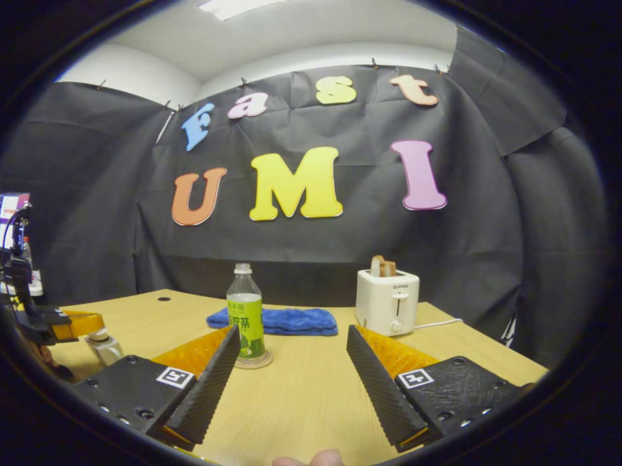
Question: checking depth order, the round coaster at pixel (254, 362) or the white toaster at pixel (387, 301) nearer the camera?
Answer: The round coaster

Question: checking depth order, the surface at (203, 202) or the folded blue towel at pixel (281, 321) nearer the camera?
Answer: The folded blue towel at pixel (281, 321)

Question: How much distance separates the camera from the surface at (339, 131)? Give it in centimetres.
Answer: Around 78.5 cm

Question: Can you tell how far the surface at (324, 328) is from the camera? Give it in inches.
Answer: Around 18.4 in

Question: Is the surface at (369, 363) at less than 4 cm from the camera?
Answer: No

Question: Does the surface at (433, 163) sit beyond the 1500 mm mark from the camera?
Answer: No

